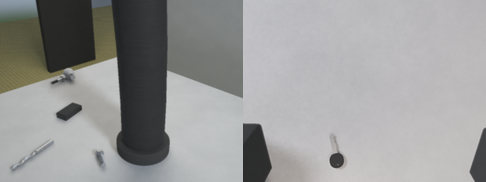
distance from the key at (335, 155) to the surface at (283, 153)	8 cm
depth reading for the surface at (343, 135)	34 cm
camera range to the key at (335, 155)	33 cm
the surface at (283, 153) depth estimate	32 cm
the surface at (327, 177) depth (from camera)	33 cm
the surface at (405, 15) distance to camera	40 cm
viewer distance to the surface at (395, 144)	35 cm
